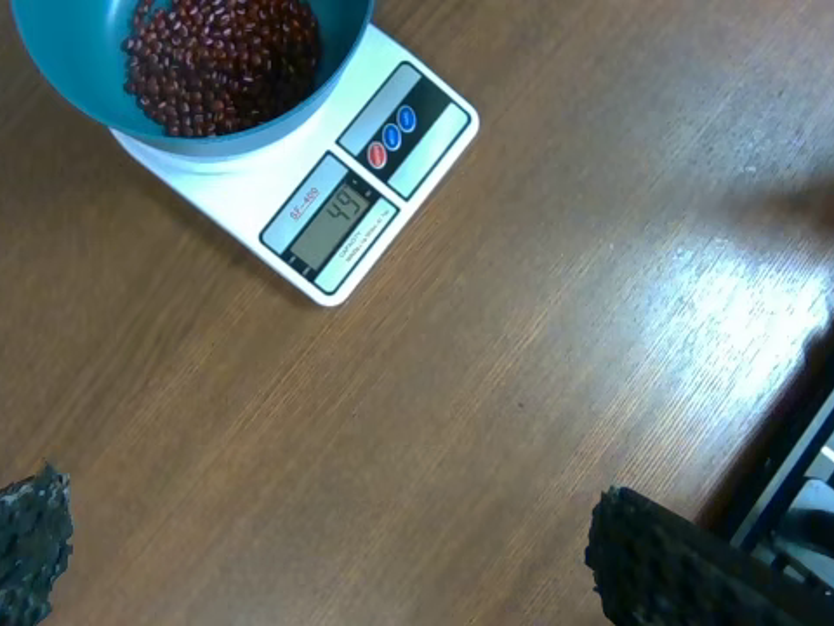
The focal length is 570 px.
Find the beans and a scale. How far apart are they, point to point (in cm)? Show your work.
Beans: at (218, 61), depth: about 31.0 cm
Scale: at (357, 200), depth: about 33.3 cm
Difference in the image plane: about 10.6 cm
Depth difference = 33.3 - 31.0 = 2.3 cm
Straight-line distance = sqrt(difference in the image plane^2 + depth difference^2) = sqrt(10.6^2 + 2.3^2) = 10.8 cm
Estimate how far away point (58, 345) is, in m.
0.34
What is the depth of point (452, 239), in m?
0.35
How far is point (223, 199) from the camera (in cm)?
32.7
